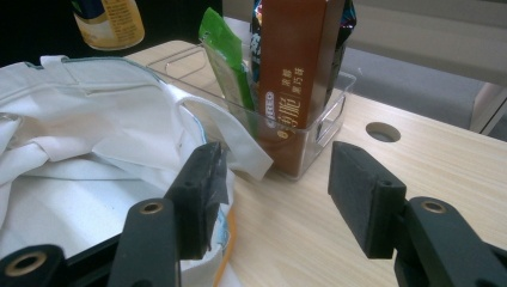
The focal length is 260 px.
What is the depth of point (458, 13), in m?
1.158
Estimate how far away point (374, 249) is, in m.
0.076
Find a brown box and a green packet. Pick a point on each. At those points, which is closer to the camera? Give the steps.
Brown box: at (300, 20), depth ≈ 20.0 cm
Green packet: at (219, 38), depth ≈ 27.4 cm
Depths: 20.0 < 27.4
Answer: brown box
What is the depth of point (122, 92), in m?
0.268
